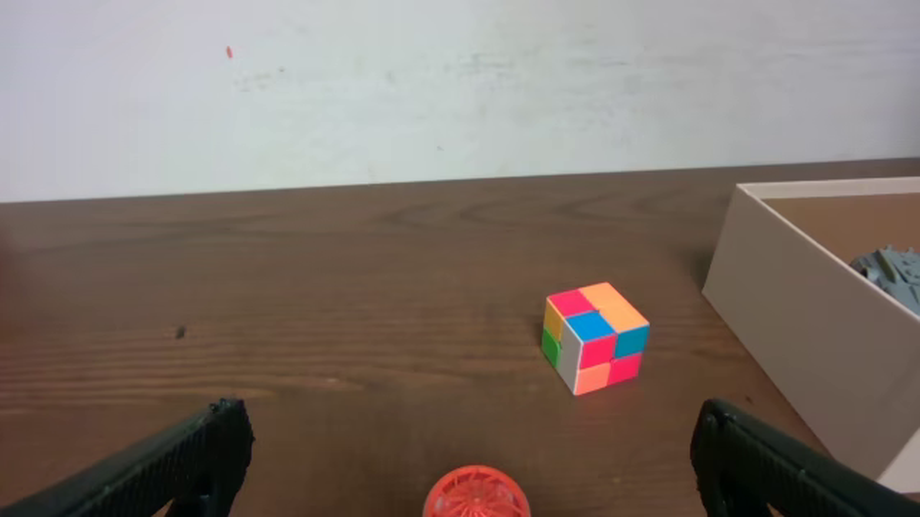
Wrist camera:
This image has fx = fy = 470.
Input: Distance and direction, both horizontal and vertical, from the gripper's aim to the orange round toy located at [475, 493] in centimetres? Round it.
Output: 1 cm right, 13 cm down
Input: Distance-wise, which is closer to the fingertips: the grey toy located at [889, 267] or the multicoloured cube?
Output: The multicoloured cube
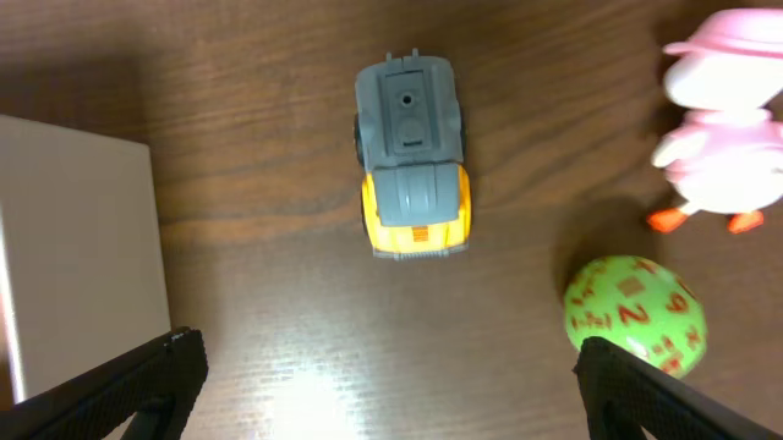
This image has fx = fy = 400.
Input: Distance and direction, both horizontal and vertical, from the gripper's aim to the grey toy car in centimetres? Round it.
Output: 1 cm right, 3 cm up
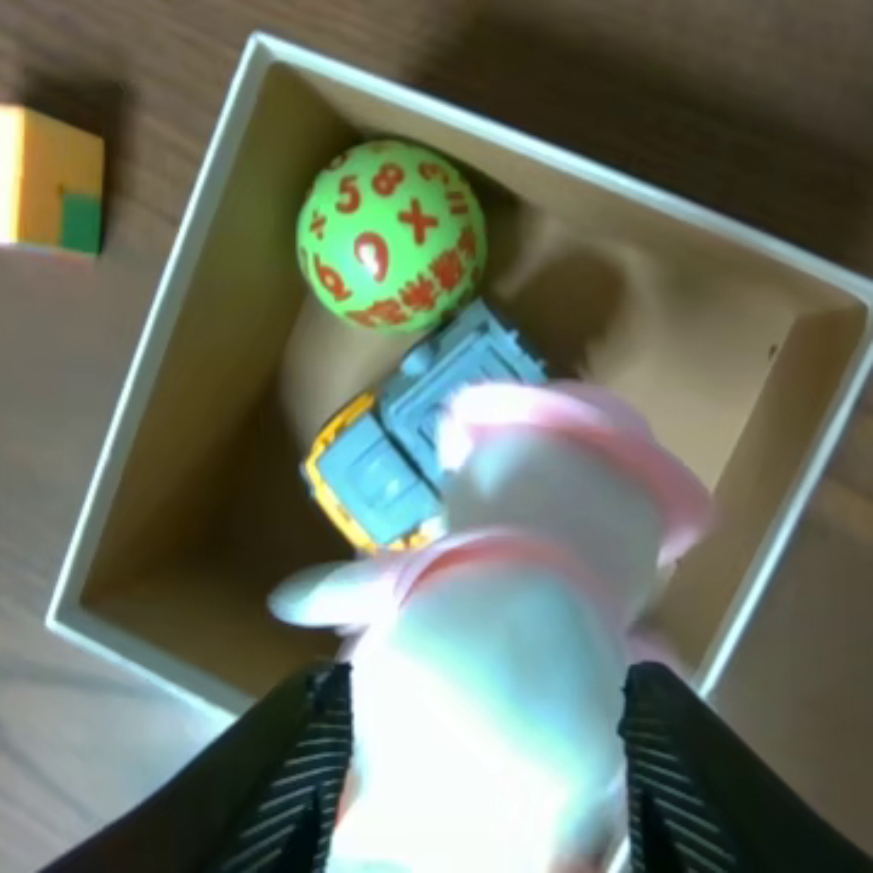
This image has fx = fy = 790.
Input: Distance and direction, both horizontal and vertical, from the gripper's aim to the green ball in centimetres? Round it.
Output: 3 cm left, 3 cm up
